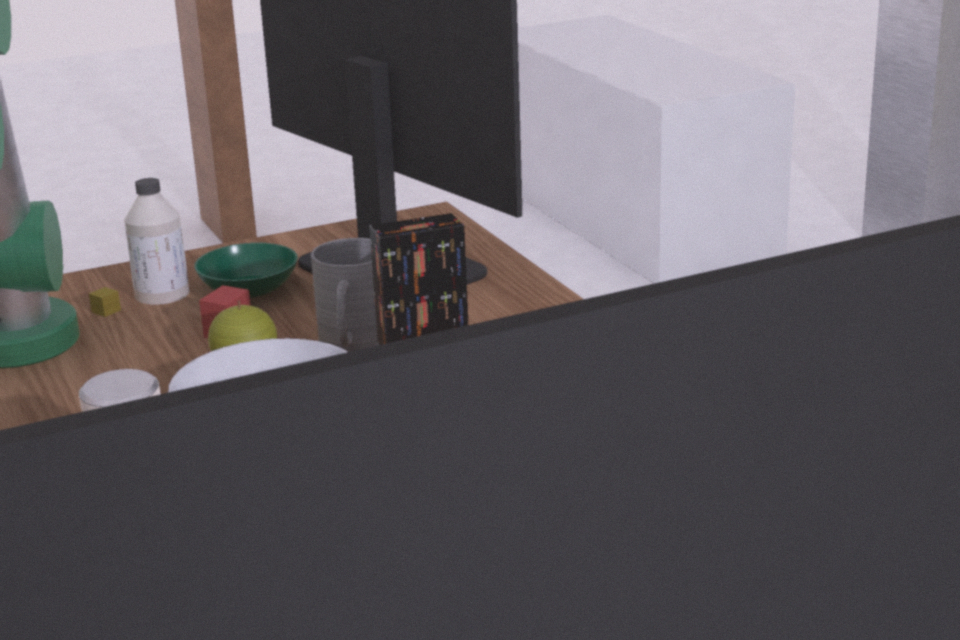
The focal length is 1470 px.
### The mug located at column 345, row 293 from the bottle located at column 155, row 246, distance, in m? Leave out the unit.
0.32

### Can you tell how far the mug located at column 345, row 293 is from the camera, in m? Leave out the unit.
1.62

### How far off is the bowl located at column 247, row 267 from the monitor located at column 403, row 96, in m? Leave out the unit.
0.32

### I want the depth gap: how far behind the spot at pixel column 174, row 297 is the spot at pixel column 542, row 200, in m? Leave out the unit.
2.04

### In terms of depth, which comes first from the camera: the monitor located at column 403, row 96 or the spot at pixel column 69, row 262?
monitor located at column 403, row 96

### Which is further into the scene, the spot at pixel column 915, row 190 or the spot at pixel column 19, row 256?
spot at pixel column 915, row 190

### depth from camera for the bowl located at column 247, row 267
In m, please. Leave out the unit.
1.91

